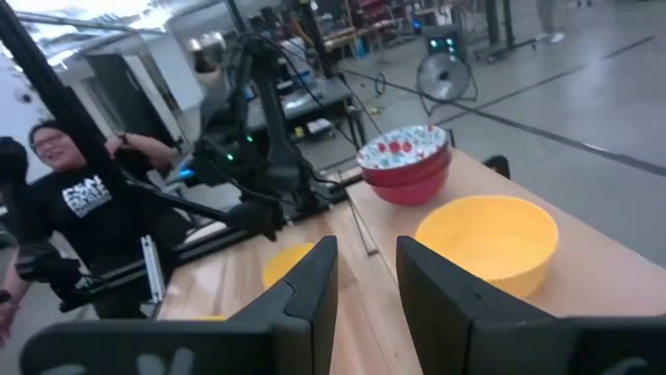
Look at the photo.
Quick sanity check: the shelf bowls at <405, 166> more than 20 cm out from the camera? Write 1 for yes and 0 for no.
1
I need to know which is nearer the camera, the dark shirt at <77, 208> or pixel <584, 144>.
Should be the dark shirt at <77, 208>.
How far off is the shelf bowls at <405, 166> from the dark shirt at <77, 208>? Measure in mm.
My estimate is 844 mm.
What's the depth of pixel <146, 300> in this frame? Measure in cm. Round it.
Maybe 77 cm.
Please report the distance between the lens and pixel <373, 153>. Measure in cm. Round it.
The depth is 49 cm.
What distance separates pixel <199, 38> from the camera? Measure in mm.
It's about 4539 mm away.
